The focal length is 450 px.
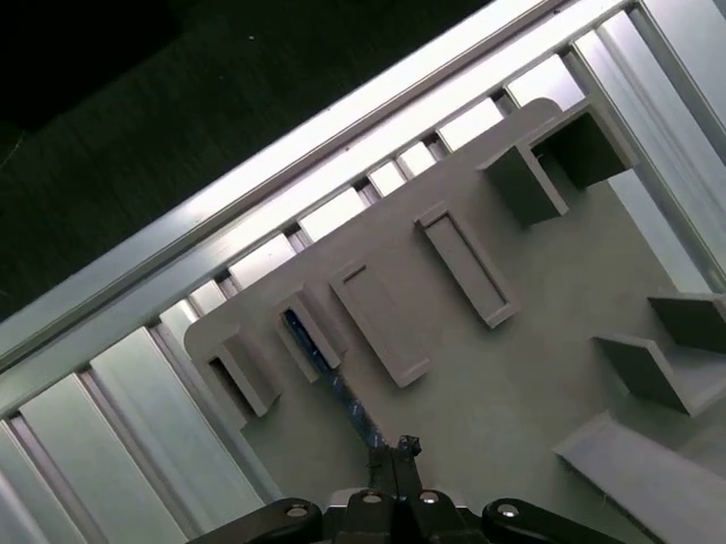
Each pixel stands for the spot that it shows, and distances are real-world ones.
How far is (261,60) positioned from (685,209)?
3.297 feet

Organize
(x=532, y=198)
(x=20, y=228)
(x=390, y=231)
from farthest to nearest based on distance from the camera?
(x=20, y=228), (x=390, y=231), (x=532, y=198)

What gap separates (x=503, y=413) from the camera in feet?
0.684

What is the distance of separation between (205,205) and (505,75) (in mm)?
156

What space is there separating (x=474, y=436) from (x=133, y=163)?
103.9 cm

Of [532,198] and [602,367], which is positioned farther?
[602,367]

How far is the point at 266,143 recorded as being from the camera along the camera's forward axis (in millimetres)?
1013

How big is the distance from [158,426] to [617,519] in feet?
0.728

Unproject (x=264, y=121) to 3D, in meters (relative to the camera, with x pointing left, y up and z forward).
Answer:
(0.219, 0.354, 1.015)

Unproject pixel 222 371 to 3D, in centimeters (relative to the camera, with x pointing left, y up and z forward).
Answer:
(5.8, -3.9, 18.9)

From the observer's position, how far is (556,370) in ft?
0.685

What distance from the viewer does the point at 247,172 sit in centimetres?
21.2

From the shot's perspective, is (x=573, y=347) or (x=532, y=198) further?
(x=573, y=347)

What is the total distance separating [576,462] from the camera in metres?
0.194

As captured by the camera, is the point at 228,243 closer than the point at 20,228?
Yes

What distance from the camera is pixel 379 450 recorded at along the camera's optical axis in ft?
0.537

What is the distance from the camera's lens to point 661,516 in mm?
145

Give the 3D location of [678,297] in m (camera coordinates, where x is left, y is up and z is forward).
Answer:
(-0.137, -0.008, 0.192)

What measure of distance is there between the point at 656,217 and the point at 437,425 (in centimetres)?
14.5

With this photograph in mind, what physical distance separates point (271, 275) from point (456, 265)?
0.084 m

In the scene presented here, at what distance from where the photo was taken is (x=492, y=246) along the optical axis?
208mm

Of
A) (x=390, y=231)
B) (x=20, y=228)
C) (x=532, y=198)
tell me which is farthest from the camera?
(x=20, y=228)

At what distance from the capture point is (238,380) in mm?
182
